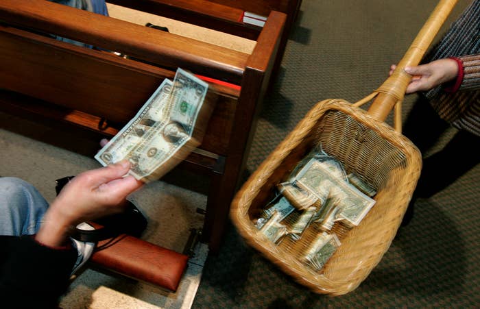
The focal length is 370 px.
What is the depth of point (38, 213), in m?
0.711
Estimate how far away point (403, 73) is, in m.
0.771
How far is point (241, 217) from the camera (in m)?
0.664
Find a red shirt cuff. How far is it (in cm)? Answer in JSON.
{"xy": [458, 79], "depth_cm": 74.0}
